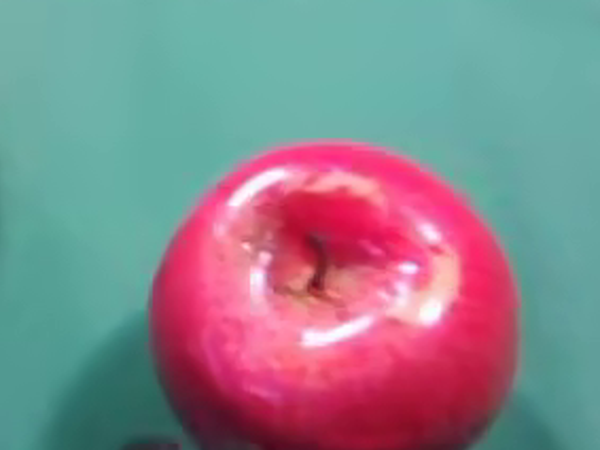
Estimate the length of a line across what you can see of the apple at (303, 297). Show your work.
Real span ~ 7.4 cm
Edge pixels: (179, 228), (501, 407)
Apparent span = sqrt((501 - 179)**2 + (407 - 228)**2) = 368 px
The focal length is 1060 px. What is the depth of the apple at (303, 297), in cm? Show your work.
Depth = focal length * real span / apparent span = 1060 * 7.4 / 368 = 21.3 cm
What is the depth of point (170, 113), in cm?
30.9
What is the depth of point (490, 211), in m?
0.28
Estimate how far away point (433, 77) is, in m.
0.30
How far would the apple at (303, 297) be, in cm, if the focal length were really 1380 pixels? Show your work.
Depth = focal length * real span / apparent span = 1380 * 7.4 / 368 = 27.8 cm
